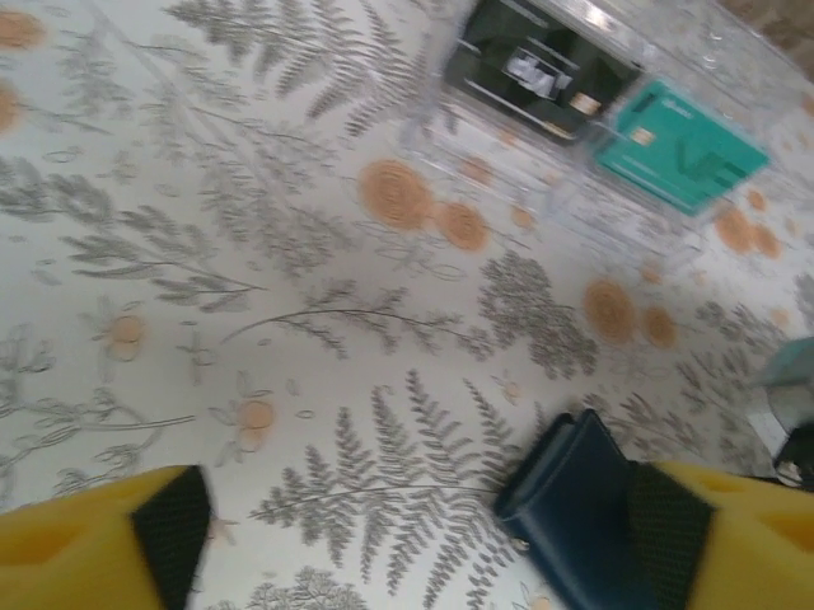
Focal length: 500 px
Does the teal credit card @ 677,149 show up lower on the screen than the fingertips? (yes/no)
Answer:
No.
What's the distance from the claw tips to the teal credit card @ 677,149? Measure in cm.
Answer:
approx 27.0cm
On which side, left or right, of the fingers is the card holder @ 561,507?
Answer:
Looks like right.
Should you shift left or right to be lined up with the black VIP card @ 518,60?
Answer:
It's right for the black VIP card @ 518,60.
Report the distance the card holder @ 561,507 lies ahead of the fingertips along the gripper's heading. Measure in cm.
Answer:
8.7cm forward.
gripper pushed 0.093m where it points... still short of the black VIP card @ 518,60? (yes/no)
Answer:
Yes
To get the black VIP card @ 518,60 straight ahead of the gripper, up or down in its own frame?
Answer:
Move the gripper up.
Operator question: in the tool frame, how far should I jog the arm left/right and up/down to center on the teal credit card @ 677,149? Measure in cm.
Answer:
Shift 14.9cm right and 3.0cm up.
